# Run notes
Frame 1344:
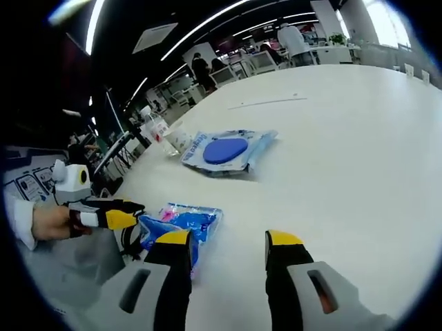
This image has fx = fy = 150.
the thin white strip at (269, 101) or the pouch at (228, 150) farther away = the thin white strip
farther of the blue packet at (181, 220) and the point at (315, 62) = the point at (315, 62)
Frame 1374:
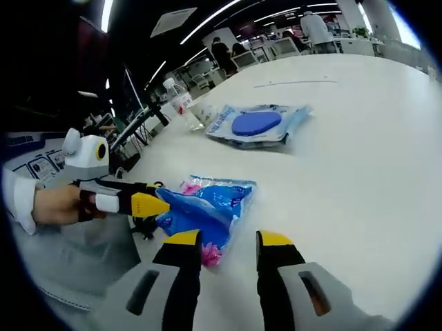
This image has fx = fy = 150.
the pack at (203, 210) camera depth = 14.7 centimetres
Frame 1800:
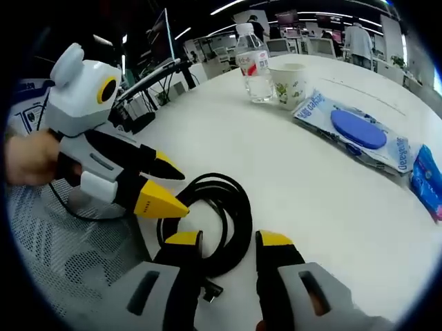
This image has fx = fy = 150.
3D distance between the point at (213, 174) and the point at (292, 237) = 11.3 centimetres
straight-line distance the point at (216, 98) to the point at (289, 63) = 21.9 centimetres
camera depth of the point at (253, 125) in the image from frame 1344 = 34.2 centimetres
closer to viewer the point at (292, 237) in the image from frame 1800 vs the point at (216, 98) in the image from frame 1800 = the point at (292, 237) in the image from frame 1800
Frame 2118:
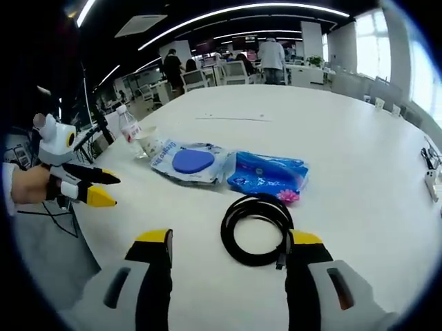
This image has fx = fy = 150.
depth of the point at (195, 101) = 77.1 centimetres
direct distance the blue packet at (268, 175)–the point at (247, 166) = 4.2 centimetres
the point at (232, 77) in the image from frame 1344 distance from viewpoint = 247.4 centimetres
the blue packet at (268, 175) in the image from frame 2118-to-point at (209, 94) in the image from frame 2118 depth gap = 58.8 centimetres
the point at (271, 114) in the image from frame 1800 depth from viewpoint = 24.2 centimetres
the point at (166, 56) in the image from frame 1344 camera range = 406.5 centimetres
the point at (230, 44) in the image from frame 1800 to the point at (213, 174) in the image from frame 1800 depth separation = 374.6 centimetres
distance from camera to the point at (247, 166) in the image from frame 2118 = 26.8 centimetres
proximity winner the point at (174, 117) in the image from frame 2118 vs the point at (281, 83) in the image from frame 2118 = the point at (174, 117) in the image from frame 2118
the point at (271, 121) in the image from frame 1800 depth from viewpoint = 22.7 centimetres
